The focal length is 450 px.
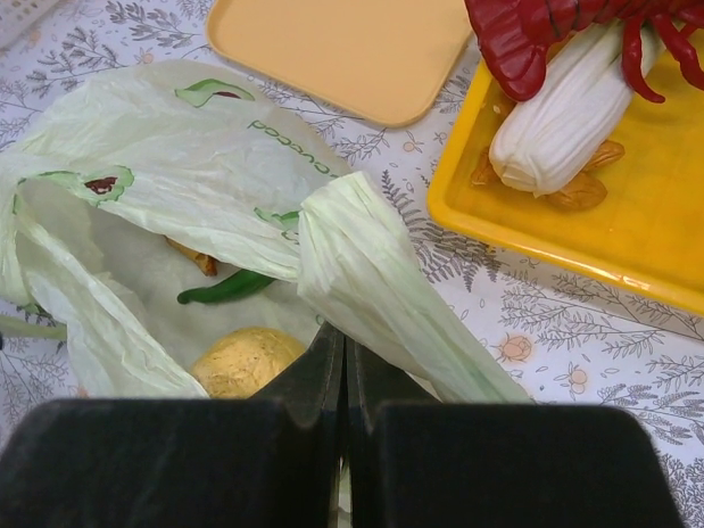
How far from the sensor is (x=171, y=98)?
25.5cm

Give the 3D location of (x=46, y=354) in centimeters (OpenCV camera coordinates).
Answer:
(-26.8, 7.9, 38.7)

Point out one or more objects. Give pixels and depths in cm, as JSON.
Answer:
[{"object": "brown bun", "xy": [246, 359], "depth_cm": 30.0}, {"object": "yellow tray", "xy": [669, 216], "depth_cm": 30.9}, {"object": "red lobster", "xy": [578, 23], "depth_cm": 26.1}, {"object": "green pepper", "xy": [228, 287], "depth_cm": 34.1}]

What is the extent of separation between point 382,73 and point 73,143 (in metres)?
0.237

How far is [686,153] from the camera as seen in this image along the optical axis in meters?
0.314

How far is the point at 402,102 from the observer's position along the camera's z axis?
35.9cm

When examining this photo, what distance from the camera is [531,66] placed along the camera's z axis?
27.7 centimetres

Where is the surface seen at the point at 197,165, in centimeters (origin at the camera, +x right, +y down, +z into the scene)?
(-7.9, -5.0, 22.8)

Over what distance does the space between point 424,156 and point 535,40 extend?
110 millimetres

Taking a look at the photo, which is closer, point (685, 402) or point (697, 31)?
point (685, 402)

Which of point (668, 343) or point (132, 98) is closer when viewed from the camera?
point (132, 98)

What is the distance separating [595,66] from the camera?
0.275 meters

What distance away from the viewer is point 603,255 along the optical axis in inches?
12.29

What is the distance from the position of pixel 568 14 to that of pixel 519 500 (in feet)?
0.989

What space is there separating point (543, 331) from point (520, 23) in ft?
0.663

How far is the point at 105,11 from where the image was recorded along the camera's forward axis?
435 millimetres

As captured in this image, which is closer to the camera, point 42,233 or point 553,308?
point 42,233

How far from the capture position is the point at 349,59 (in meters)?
0.374
